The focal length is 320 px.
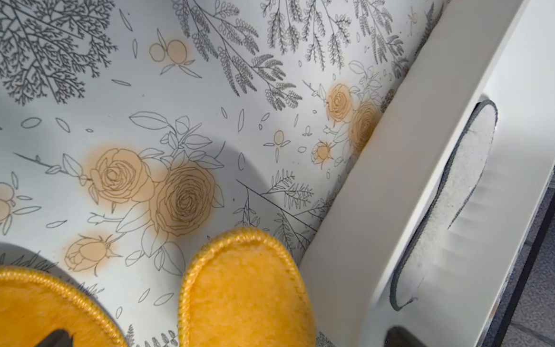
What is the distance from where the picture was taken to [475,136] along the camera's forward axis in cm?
40.1

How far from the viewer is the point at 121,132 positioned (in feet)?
0.482

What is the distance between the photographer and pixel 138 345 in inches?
7.11

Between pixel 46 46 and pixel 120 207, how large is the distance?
0.077 meters

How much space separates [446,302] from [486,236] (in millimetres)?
86

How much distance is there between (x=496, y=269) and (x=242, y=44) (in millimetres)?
370

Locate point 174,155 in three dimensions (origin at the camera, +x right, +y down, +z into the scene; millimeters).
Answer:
(-57, -9, 170)

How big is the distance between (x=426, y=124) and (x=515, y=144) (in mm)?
266

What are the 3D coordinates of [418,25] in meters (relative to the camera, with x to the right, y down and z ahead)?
(0.122, -0.125, 0.308)

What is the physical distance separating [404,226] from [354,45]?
12.9cm

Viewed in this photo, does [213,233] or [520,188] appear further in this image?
[520,188]

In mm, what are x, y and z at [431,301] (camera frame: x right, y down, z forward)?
(168, 135, 403)

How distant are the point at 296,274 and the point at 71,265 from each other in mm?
116

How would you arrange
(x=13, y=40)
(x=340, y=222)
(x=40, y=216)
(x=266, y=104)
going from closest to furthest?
1. (x=13, y=40)
2. (x=40, y=216)
3. (x=266, y=104)
4. (x=340, y=222)

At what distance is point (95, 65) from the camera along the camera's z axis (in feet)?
0.434

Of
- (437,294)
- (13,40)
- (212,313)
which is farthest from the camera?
(437,294)

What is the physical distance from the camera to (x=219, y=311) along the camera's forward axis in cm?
16.0

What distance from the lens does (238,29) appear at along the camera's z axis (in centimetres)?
18.1

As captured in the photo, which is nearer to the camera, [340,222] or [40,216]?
[40,216]

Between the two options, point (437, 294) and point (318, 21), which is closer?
point (318, 21)

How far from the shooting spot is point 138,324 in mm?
177

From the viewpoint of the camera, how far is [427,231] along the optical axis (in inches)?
13.92

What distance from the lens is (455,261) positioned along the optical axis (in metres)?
0.414
